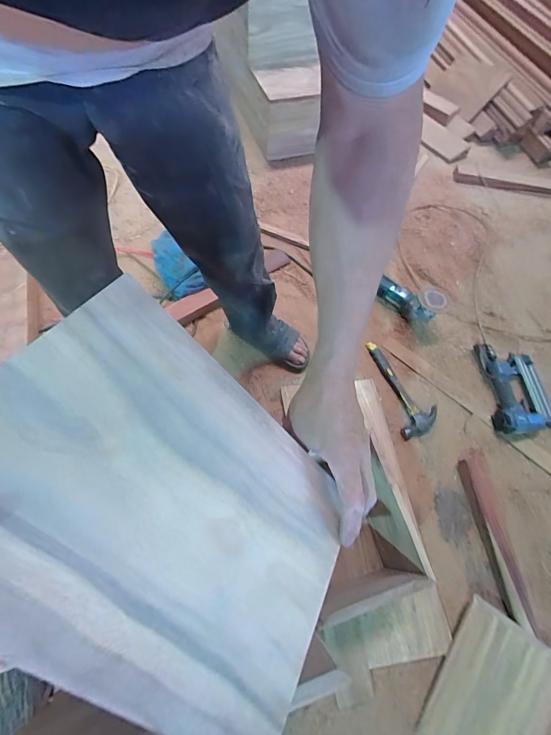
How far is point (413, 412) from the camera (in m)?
1.004
